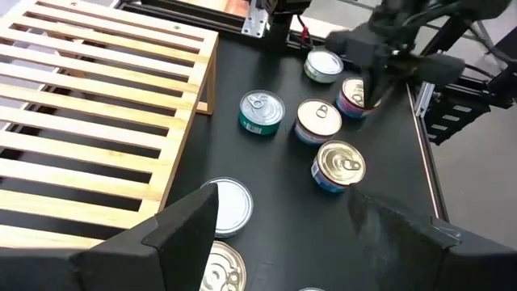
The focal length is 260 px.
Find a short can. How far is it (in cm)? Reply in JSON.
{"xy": [318, 117], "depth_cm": 49.2}
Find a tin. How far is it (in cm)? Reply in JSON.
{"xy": [262, 107], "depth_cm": 48.9}
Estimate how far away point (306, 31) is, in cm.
63.7
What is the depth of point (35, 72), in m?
0.284
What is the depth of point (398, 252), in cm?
7.3
